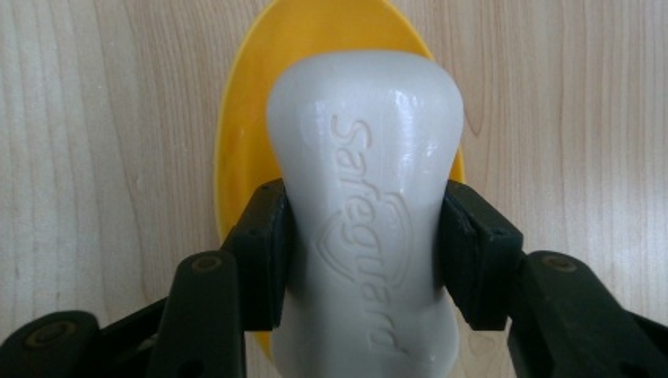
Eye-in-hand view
The z-distance from the camera to the white soap bar seen at [363, 205] is 0.08 m.
The spot at [128, 312] has a depth from the camera of 0.14 m.
Measured from the camera, the spot at [175, 133] is 0.15 m away.
Along the camera's viewing axis, the spot at [306, 213] is 0.08 m out.
